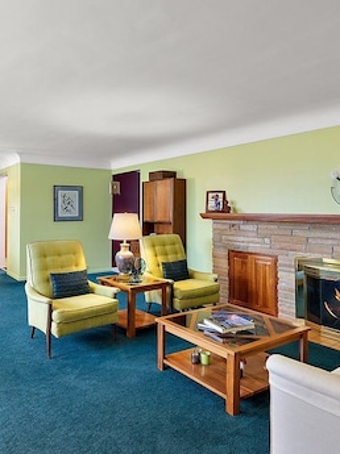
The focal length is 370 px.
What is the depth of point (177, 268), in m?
4.586
